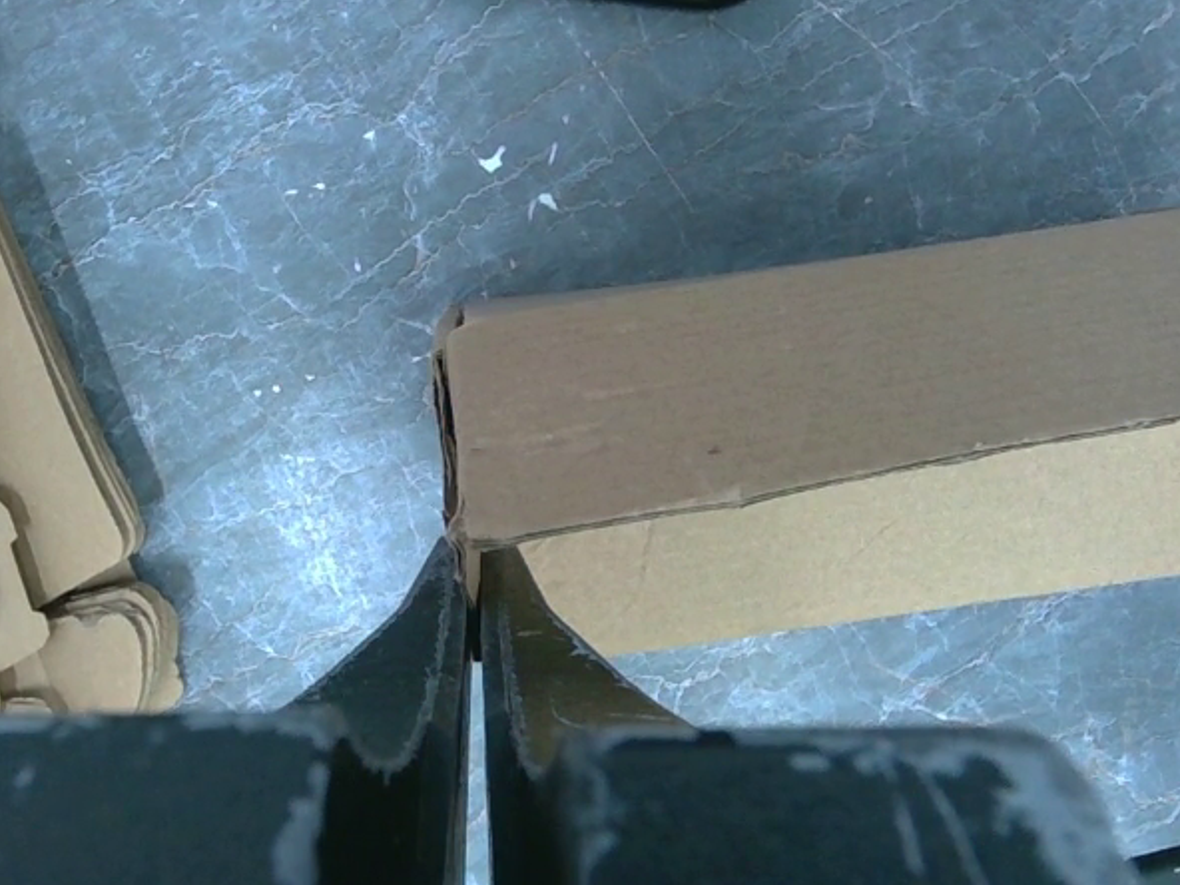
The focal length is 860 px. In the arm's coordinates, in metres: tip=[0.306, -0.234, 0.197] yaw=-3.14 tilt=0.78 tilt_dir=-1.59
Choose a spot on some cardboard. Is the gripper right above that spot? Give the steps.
Cardboard: at (864, 437)
Spot straight below the gripper: (471, 449)
Error right in the picture ≈ 0.065 m
Error up in the picture ≈ 0.021 m
Picture right, in the arm's axes = (cos(yaw), sin(yaw)) = (cos(-3.14), sin(-3.14)) = (-1.000, -0.002)
Picture up, in the arm's axes = (-sin(yaw), cos(yaw)) = (0.002, -1.000)
Move = error right · picture right + error up · picture up = 0.065 · (-1.000, -0.002) + 0.021 · (0.002, -1.000) = (-0.065, -0.021) m
New position = tip + move = (0.306, -0.234) + (-0.065, -0.021) = (0.241, -0.255) m
Length of the move = √((-0.065)² + (-0.021)²) = 0.068 m
Lined up (within 0.02 m)? 0.068 ≥ 0.02, so no
